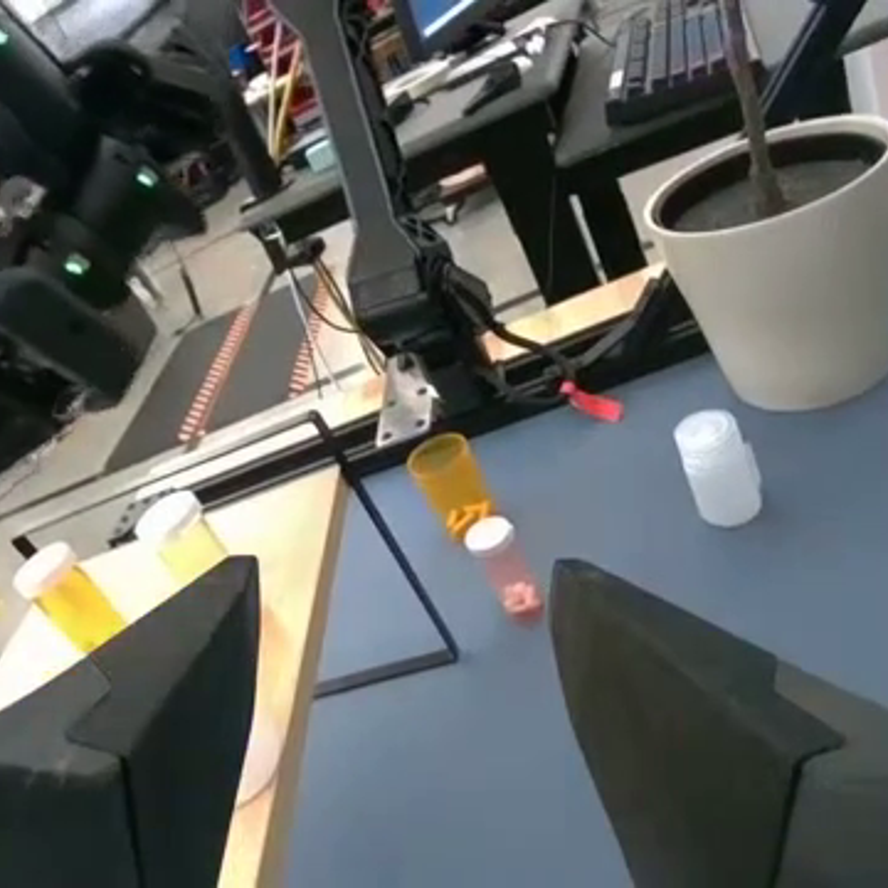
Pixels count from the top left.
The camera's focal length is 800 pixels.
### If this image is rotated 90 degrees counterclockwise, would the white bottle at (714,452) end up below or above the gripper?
Above.

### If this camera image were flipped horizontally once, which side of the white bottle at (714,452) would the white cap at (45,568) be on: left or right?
Right.

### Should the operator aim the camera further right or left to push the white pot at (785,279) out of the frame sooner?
Left.

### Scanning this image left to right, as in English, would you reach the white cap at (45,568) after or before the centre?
Before.

